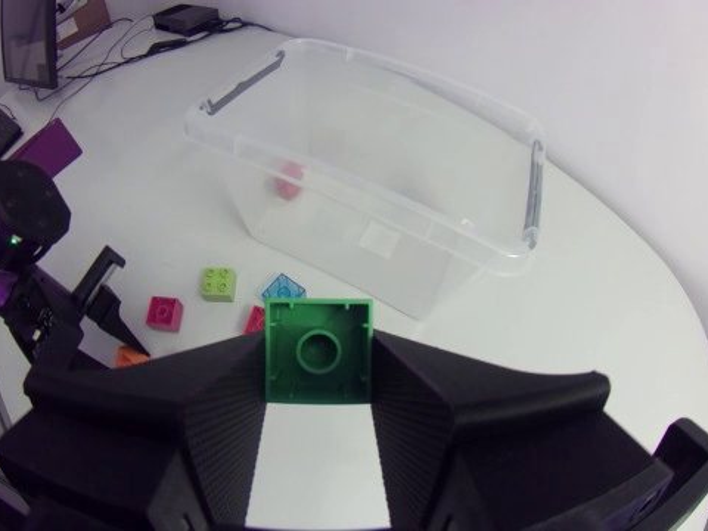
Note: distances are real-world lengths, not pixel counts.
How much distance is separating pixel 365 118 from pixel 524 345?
0.315m

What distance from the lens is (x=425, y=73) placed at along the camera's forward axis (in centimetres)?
28.5

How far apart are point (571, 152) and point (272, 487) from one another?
662mm

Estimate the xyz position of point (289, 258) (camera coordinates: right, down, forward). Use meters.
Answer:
(-0.072, -0.007, 0.372)

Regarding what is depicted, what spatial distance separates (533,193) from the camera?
9.25 inches

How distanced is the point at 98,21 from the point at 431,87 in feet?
7.227

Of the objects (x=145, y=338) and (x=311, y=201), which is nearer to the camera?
(x=311, y=201)

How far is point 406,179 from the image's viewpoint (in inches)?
15.41

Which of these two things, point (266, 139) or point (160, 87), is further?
point (160, 87)

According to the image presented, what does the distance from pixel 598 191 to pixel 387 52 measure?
50.3 centimetres

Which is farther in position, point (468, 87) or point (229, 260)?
point (229, 260)

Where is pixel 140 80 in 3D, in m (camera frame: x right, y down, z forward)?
(-0.477, -0.420, 0.563)

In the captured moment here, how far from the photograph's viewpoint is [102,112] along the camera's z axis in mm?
499

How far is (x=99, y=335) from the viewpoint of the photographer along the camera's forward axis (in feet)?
0.965

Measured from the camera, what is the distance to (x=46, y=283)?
17.6cm

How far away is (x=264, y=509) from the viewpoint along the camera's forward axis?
9.36 inches

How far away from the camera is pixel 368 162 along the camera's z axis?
398mm
